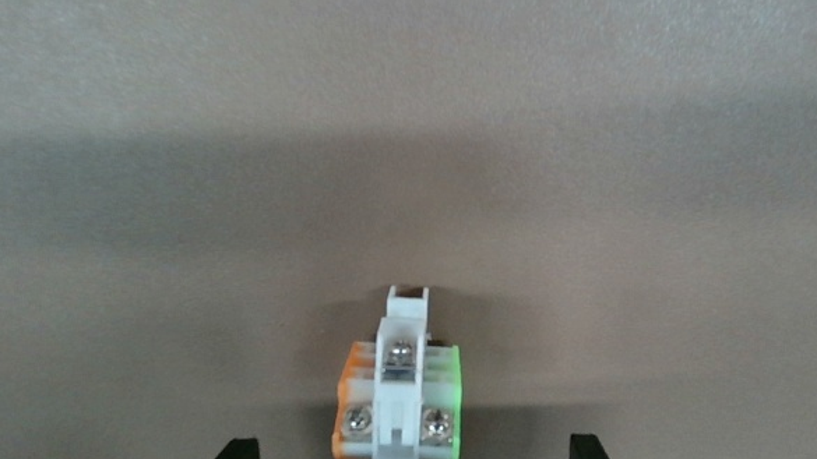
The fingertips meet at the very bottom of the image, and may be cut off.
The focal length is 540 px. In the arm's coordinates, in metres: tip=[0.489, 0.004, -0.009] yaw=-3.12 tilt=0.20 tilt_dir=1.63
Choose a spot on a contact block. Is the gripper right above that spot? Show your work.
Contact block: pixel (398, 435)
Going straight down, the gripper lands at: (417, 450)
Offset right in the image ≈ -0.001 m
Offset up in the image ≈ 0.029 m
Image right, in the arm's axes = (cos(yaw), sin(yaw)) = (cos(-3.12), sin(-3.12)) = (-1.000, -0.022)
Image up, in the arm's axes = (-sin(yaw), cos(yaw)) = (0.022, -1.000)
Move = offset right × image right + offset up × image up = -0.001 × (-1.000, -0.022) + 0.029 × (0.022, -1.000) = (0.002, -0.029) m
Goal = tip + move = (0.489, 0.004) + (0.002, -0.029) = (0.491, -0.025) m
Length of the move = √(0.002² + (-0.029)²) = 0.029 m
Lined up (within 0.02 m)? 0.029 ≥ 0.02, so no
